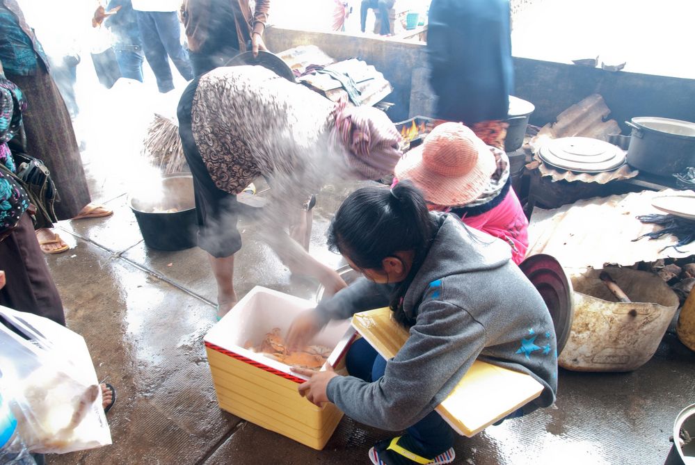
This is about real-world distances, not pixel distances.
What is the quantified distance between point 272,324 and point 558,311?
151cm

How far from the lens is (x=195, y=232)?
3465mm

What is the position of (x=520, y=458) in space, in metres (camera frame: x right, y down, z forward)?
(0.86, 1.12, 2.10)

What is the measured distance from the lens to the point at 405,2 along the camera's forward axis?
406 inches

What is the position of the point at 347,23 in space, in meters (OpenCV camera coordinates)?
(0.00, -4.63, 9.40)

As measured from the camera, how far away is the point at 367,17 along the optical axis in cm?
929

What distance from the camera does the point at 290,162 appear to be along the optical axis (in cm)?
198

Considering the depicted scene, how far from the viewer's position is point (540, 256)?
238 cm

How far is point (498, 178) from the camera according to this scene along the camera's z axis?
2264mm

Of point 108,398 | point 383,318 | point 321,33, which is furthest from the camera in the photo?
point 321,33

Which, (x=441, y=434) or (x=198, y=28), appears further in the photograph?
(x=198, y=28)

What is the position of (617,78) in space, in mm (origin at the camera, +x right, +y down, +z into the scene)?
(2797, -1593, 4402)

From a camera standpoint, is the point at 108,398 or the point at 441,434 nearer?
the point at 441,434

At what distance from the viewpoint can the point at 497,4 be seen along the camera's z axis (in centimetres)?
272

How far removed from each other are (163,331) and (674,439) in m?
2.73

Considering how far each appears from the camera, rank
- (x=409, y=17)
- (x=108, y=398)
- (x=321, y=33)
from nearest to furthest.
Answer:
(x=108, y=398) → (x=321, y=33) → (x=409, y=17)

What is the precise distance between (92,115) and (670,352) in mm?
6757

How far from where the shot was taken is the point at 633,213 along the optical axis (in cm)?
304

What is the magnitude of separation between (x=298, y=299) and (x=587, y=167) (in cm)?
290

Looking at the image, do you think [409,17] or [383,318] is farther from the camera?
[409,17]

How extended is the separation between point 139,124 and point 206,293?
10.00 ft

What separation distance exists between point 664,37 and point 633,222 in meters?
7.68

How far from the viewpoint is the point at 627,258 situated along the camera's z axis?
8.43 ft
